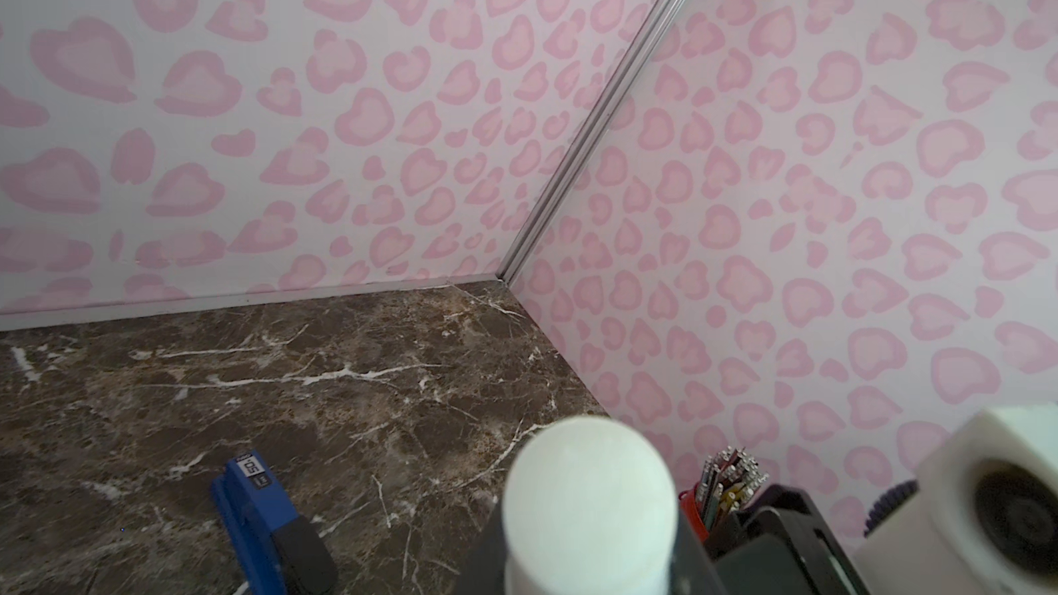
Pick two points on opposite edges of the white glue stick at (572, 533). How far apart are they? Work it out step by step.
Physical span ≈ 2.3 cm
Edge pixels: (504, 533), (676, 533)
Span in the image = 676 - 504 = 172 px
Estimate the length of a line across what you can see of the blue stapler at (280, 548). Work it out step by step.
Physical span ≈ 7.0 cm
Edge pixels: (241, 565), (318, 533)
Span in the image = √((318 - 241)² + (565 - 533)²) = 83 px
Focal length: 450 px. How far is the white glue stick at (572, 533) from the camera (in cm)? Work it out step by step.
Depth = focal length × physical span / span in the image = 450 × 2.3 / 172 = 6.0 cm
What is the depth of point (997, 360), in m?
0.568
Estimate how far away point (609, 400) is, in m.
0.860
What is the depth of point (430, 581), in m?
0.076
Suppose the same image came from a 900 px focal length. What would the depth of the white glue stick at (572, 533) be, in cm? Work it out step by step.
Depth = focal length × physical span / span in the image = 900 × 2.3 / 172 = 12.0 cm
